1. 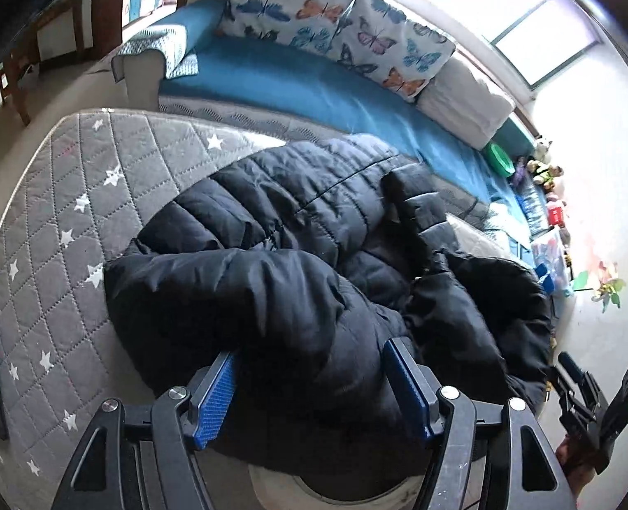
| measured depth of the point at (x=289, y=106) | 983mm. |
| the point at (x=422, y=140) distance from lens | 1318mm. |
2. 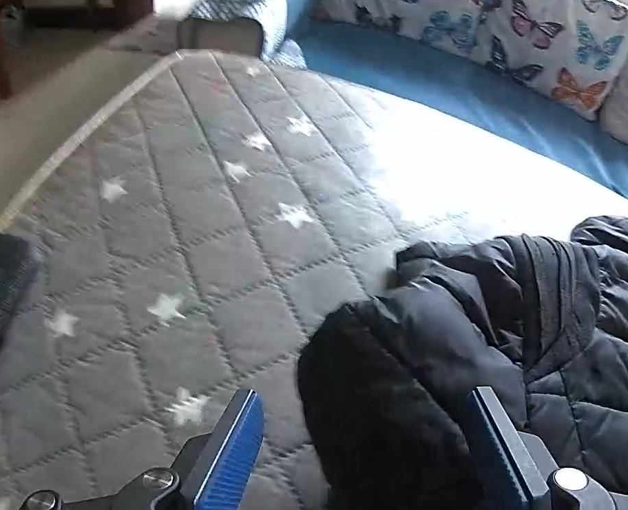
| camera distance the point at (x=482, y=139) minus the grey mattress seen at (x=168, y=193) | 143mm. |
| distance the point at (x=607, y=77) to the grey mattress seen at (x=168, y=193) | 1865mm. |
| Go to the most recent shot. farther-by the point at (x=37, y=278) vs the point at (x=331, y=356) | 108mm. |
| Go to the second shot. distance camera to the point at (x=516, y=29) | 1434mm. |
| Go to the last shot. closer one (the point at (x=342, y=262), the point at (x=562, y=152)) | The point at (x=342, y=262). |
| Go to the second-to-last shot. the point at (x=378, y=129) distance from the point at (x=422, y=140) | 333mm. |
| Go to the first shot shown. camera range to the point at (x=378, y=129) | 1188mm. |
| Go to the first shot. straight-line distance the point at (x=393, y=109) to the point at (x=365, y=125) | 367mm. |
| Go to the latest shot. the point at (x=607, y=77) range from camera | 1416mm. |
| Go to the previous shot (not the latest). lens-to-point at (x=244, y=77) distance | 950mm. |
